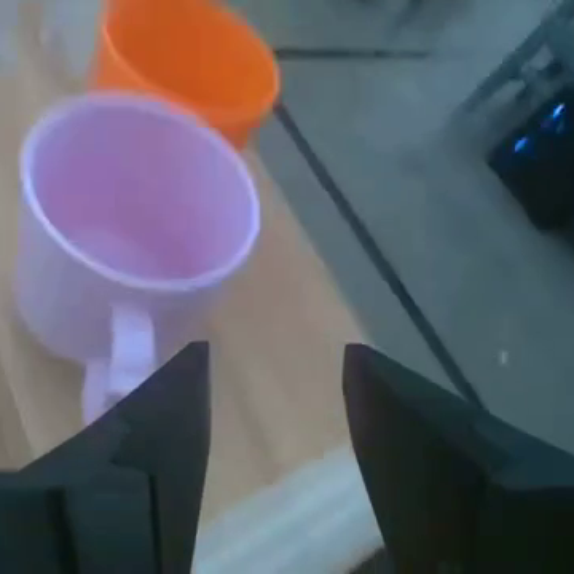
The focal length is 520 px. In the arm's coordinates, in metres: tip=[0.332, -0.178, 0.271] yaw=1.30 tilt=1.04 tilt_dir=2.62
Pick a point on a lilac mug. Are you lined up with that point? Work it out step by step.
Lilac mug: pixel (129, 224)
Where the gripper would land, going straight down: (66, 560)
Gap right in the picture ≈ -0.020 m (as if seen from straight overhead; perspective puts the point's pixel right of the landing spot)
Gap up in the picture ≈ 0.114 m
Picture right, in the arm's axes = (cos(yaw), sin(yaw)) = (cos(1.30), sin(1.30)) = (0.267, 0.964)
Picture up, in the arm's axes = (-sin(yaw), cos(yaw)) = (-0.964, 0.267)
Move = gap right × picture right + gap up × picture up = -0.020 × (0.267, 0.964) + 0.114 × (-0.964, 0.267) = (-0.115, 0.011) m
New position = tip + move = (0.332, -0.178) + (-0.115, 0.011) = (0.217, -0.167) m
Length of the move = √((-0.115)² + 0.011²) = 0.116 m
Lined up (within 0.02 m)? 0.116 ≥ 0.02, so no
